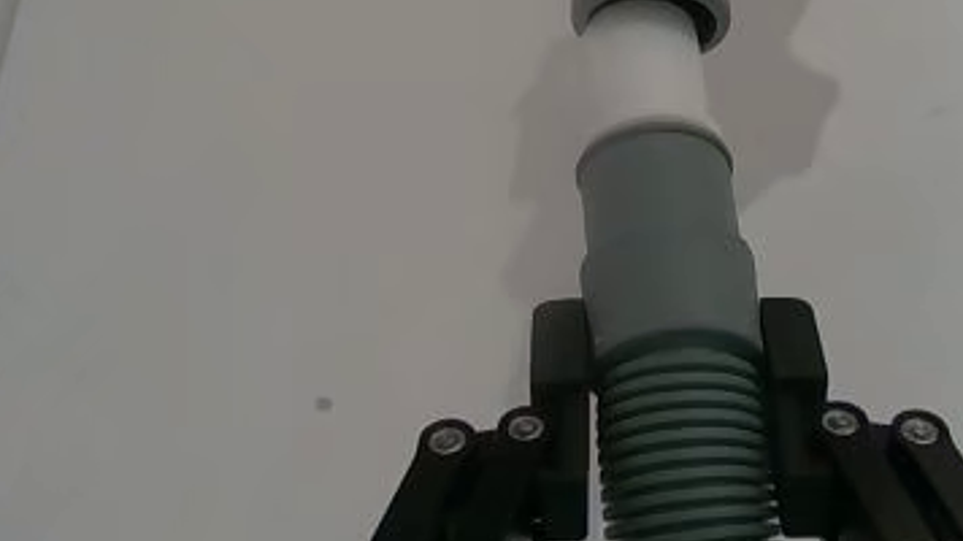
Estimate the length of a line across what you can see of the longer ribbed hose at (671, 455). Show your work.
Real span: about 2.2 cm
Opposite edges: (602, 461), (767, 448)
Span in the image = sqrt((767 - 602)^2 + (461 - 448)^2) = 166 px
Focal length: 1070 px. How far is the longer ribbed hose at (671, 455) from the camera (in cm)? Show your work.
Distance = focal length * real span / span in the image = 1070 * 2.2 / 166 = 14.2 cm
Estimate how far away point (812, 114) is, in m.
0.286
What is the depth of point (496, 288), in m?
0.276
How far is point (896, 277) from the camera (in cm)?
25.9
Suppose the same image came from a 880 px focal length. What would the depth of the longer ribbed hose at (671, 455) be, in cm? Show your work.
Distance = focal length * real span / span in the image = 880 * 2.2 / 166 = 11.7 cm
